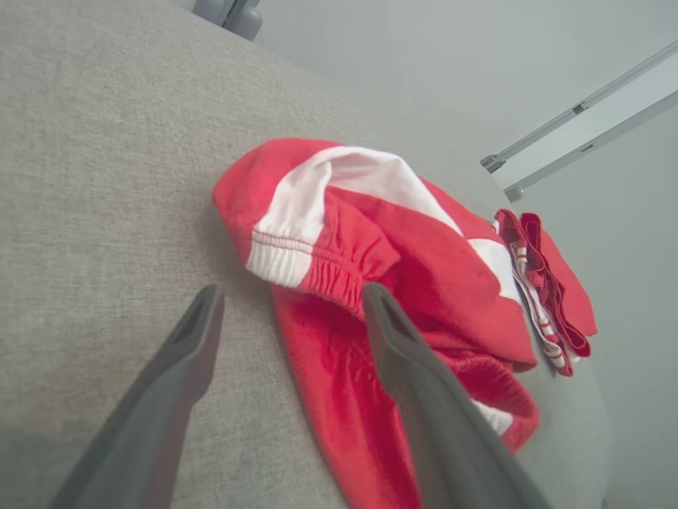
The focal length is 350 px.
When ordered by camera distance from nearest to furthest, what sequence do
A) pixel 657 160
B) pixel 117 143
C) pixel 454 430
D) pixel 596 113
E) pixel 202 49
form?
pixel 454 430 → pixel 117 143 → pixel 202 49 → pixel 657 160 → pixel 596 113

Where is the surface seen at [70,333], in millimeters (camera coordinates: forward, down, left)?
(105, 26, 87)

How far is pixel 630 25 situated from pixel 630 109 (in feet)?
0.81

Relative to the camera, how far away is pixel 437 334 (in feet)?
0.56

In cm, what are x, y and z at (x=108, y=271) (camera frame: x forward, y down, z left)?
(12.1, 0.6, 8.5)

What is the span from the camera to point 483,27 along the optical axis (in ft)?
2.43

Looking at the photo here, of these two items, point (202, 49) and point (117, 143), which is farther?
point (202, 49)

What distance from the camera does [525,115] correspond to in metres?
1.08

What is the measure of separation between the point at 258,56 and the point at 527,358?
0.943 feet

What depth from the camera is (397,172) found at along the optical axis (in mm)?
157

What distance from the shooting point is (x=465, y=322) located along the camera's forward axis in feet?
0.55

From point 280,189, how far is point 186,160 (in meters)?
0.07

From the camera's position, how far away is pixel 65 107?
13.6 cm

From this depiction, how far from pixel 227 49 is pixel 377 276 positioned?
0.21 metres

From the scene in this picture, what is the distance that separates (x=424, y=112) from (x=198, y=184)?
901 mm

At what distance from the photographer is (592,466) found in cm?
35.5

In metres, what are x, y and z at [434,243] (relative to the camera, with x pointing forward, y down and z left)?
(0.160, -0.005, -0.042)

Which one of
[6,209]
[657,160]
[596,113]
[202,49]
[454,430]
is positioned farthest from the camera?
[596,113]

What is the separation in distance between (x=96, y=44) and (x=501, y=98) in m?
1.04

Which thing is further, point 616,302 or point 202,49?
point 616,302

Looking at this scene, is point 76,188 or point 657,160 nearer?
point 76,188

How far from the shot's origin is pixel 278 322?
6.31 inches

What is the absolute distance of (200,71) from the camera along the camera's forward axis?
0.21 metres
